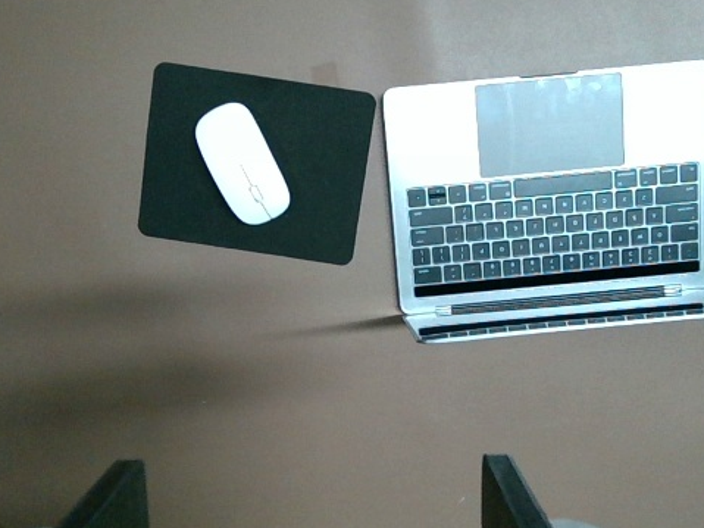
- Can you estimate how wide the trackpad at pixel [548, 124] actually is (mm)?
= 85
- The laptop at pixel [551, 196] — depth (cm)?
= 52.8
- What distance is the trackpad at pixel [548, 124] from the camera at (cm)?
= 51.9
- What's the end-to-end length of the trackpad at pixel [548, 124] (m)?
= 0.132
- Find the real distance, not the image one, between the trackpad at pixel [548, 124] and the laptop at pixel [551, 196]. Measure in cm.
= 6.6
